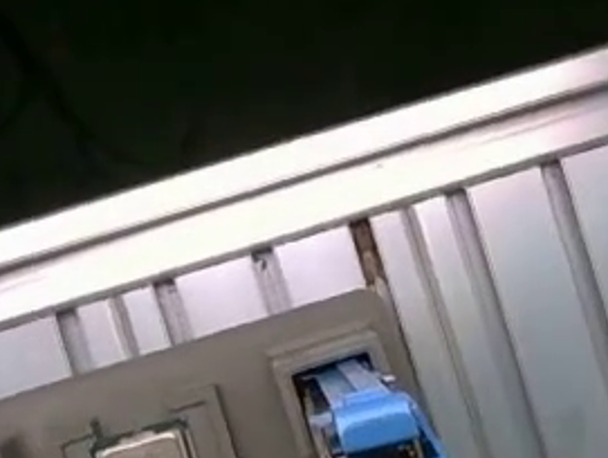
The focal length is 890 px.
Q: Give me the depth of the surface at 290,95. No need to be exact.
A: 1185 mm
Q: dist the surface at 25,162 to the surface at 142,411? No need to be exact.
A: 907 mm
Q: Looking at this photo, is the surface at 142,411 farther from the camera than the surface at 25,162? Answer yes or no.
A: No
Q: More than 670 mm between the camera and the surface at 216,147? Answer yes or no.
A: Yes
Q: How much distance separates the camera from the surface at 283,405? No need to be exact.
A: 336 mm
